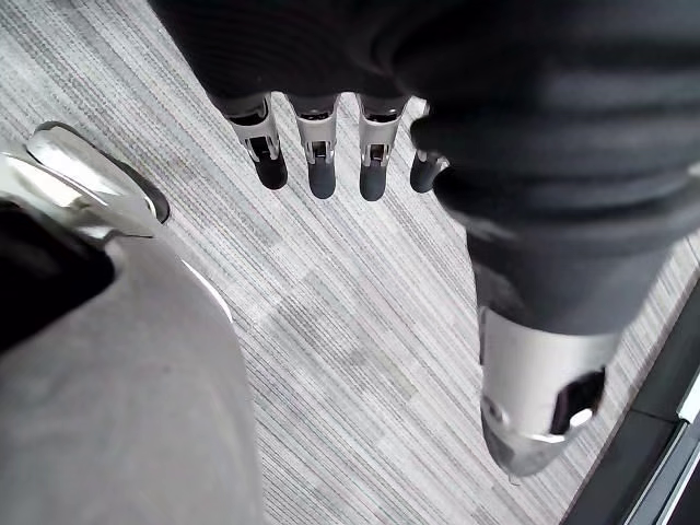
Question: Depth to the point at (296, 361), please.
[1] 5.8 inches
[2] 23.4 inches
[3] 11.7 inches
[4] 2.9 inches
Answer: 2

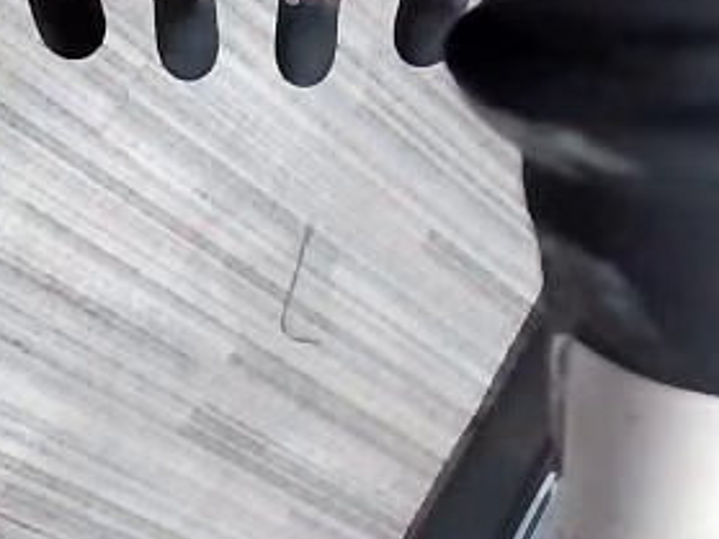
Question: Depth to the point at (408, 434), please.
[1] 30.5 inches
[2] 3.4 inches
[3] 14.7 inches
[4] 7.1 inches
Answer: 1

